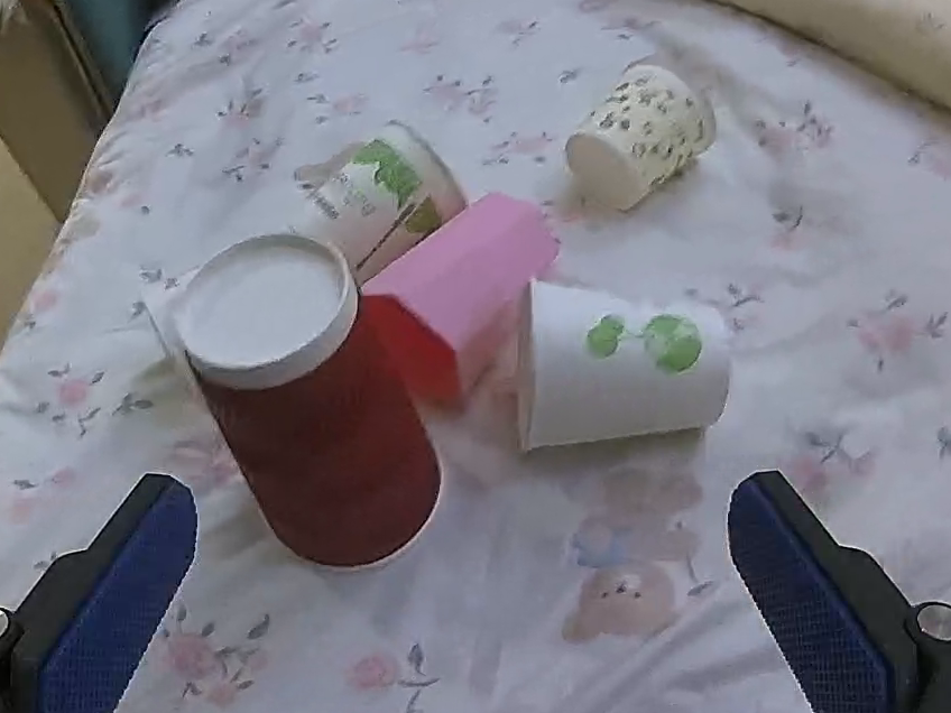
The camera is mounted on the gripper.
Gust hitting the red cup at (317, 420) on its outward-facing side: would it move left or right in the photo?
Right
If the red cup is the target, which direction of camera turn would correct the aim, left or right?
Left
